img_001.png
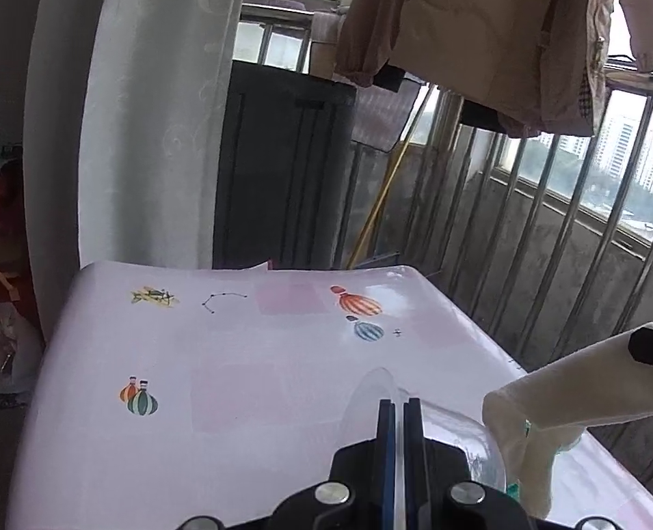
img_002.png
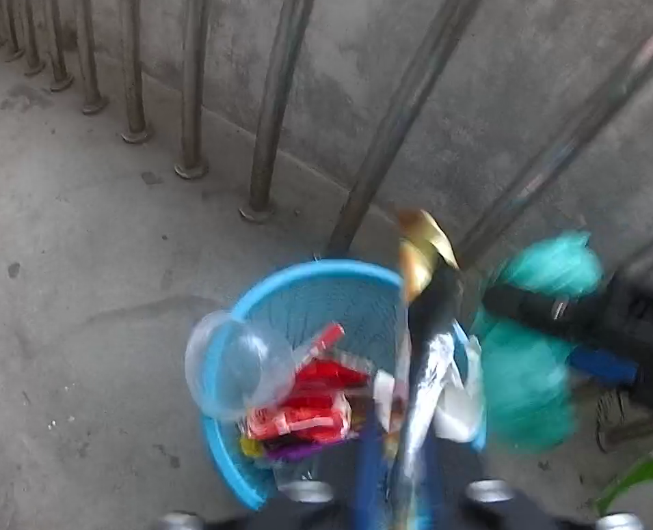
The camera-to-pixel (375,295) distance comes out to 41.1 centimetres.
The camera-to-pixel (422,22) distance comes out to 45.0 centimetres.
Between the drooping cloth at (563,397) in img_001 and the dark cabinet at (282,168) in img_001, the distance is 93.8 centimetres.
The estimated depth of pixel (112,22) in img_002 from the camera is 60.0 centimetres.
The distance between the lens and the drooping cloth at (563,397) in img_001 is 19.0 centimetres.
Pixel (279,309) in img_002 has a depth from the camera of 39.2 centimetres.
